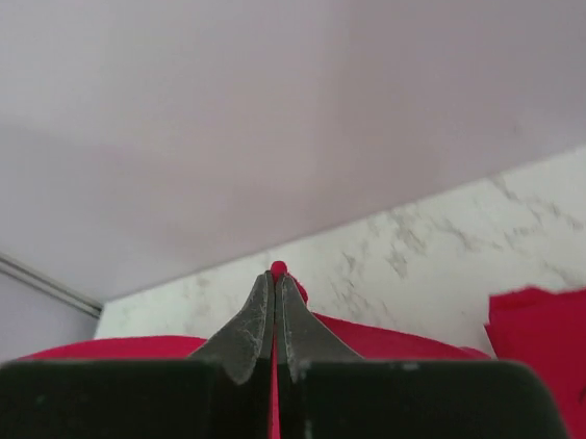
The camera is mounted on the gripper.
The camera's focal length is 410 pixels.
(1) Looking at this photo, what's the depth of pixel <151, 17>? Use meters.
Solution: 0.45
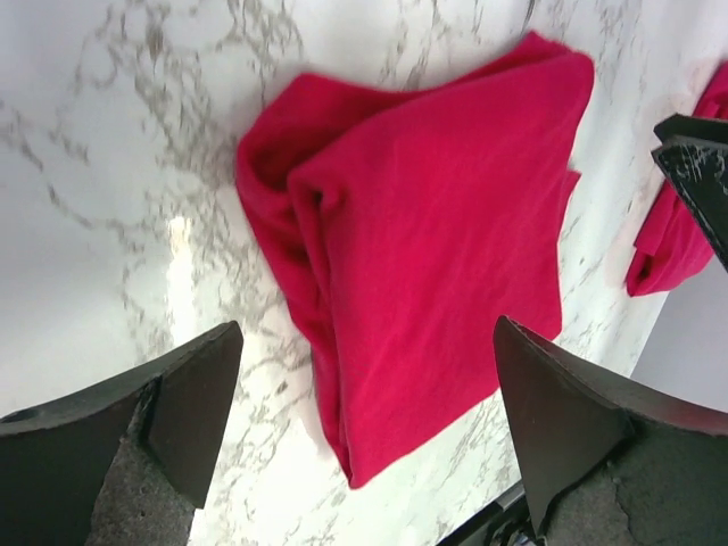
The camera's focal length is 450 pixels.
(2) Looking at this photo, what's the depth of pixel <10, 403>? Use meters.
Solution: 0.15
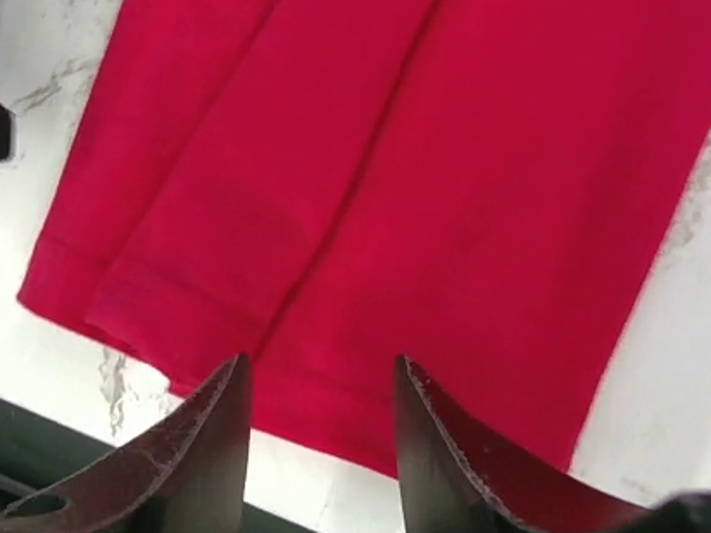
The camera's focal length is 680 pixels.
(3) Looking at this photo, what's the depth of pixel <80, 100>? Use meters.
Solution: 0.21
